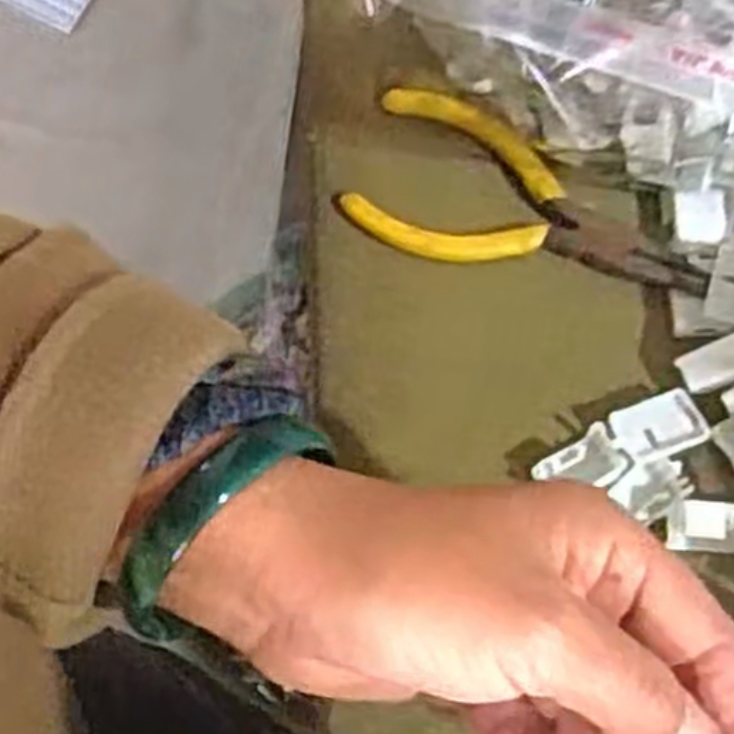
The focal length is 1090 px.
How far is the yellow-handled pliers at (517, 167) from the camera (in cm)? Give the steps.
Opposite edges: (335, 197), (707, 281)
Real span across the line of sight ≈ 13.3 cm
Apparent span = √((707 - 335)² + (281 - 197)²) = 381 px
Depth = focal length × real span / apparent span = 1090 × 13.3 / 381 = 38.0 cm
